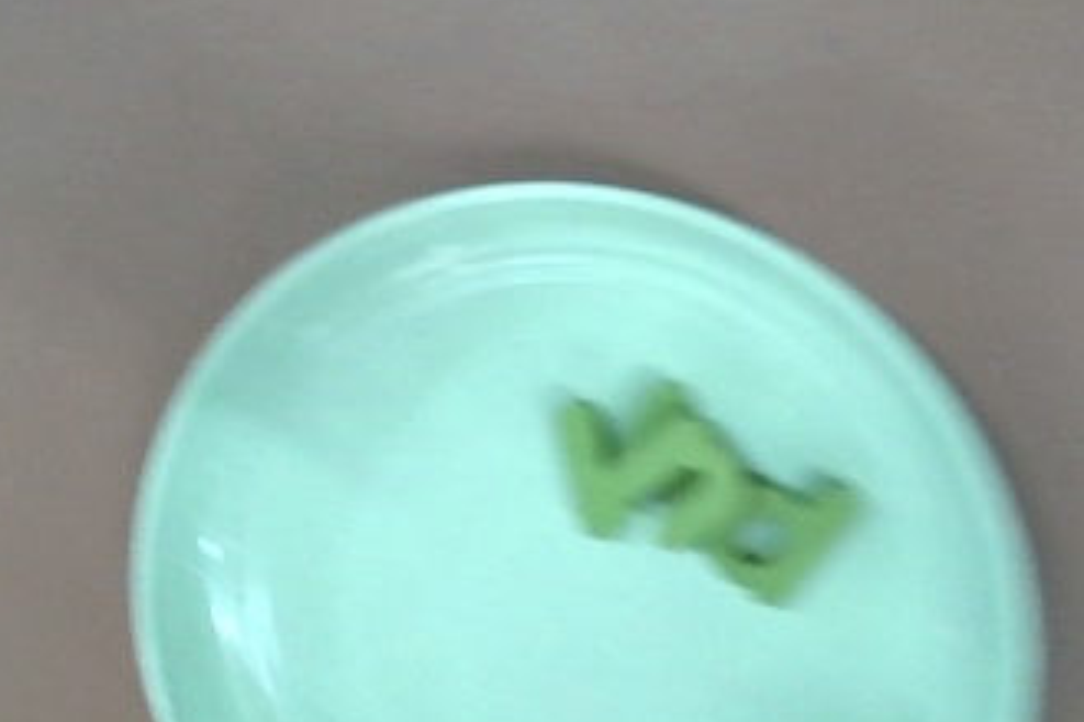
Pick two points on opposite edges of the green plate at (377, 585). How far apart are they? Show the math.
Physical size ≈ 19.8 cm
Edges: (142, 483), (1040, 646)
Size in pixels = √((1040 - 142)² + (646 - 483)²) = 913 px
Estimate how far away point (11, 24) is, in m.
0.312
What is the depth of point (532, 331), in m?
0.288
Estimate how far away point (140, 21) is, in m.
0.304
